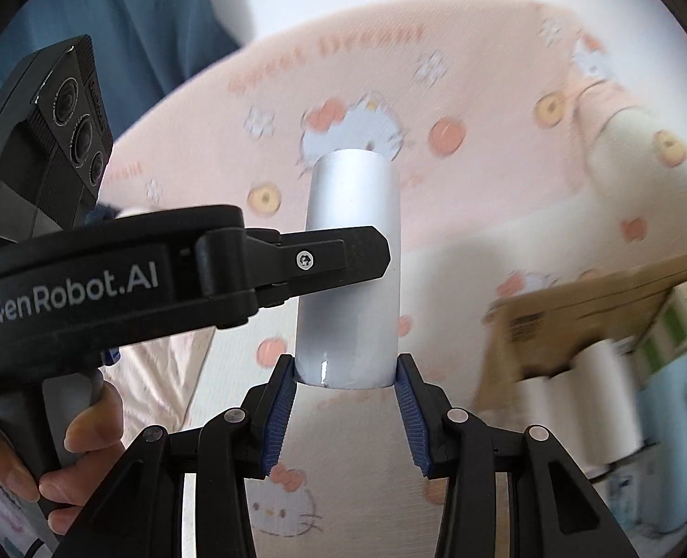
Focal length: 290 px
> quick q: the point at (157, 385) farther from cam than the point at (460, 60)?
A) Yes
B) No
A
> Taking the point at (403, 68) as the closer one, how much farther is the point at (448, 181)?
A) 22.8 cm
B) 14.5 cm
C) 9.2 cm
D) 35.8 cm
C
> Quick one: depth of the point at (339, 47)?
A) 134.3 cm
B) 36.0 cm
C) 18.7 cm
D) 69.5 cm
B
> distance camera the point at (318, 59)
A) 38.1 cm
B) 19.2 cm
C) 149.5 cm
D) 75.4 cm
A
> how far the point at (339, 47) from the point at (157, 385)
A) 65.2 cm
B) 105.0 cm
A
> Compute the norm of the vector from the point at (403, 68) to the point at (460, 60).
A) 5.6 cm
B) 3.2 cm
C) 9.9 cm
D) 1.8 cm
C
> Can you tell how far the point at (427, 171) is from the camera?
A) 29.8 cm
B) 72.4 cm
C) 112.9 cm
D) 46.4 cm
D
